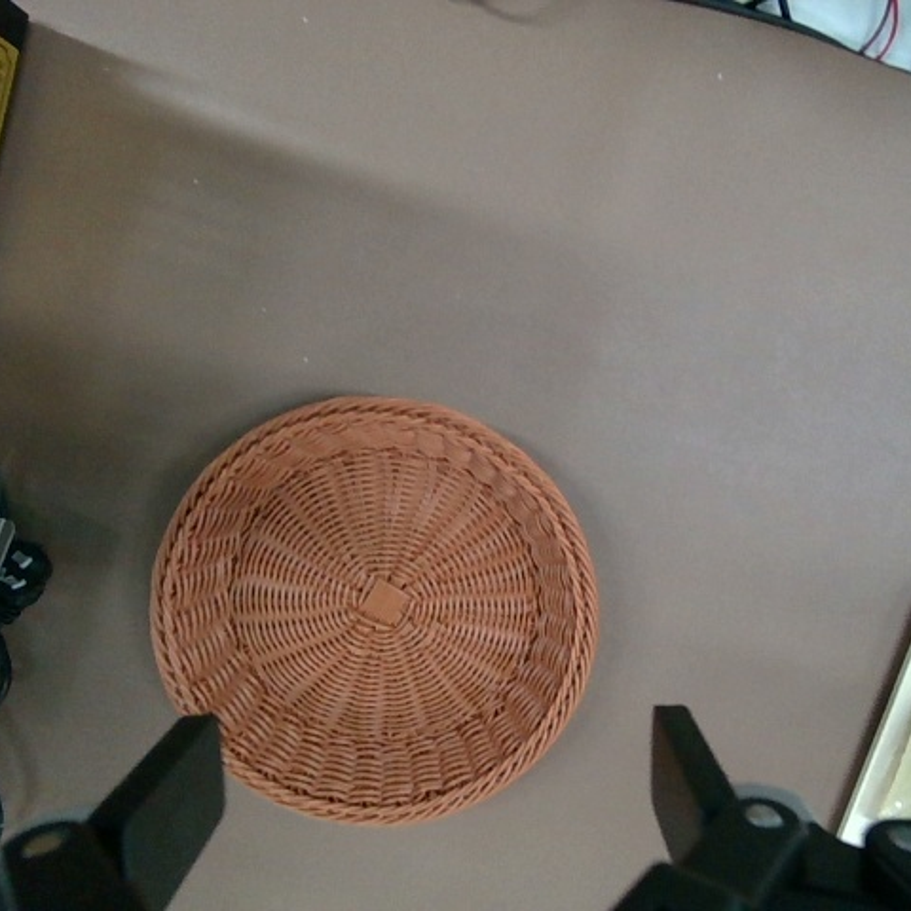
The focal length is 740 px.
<question>Can I get the width of the round reddish-brown wicker basket? (in centimeters)</question>
<answer>29.1 cm</answer>
<question>what is distance of the round reddish-brown wicker basket to the camera
(in centimeters)</question>
<answer>52.4 cm</answer>
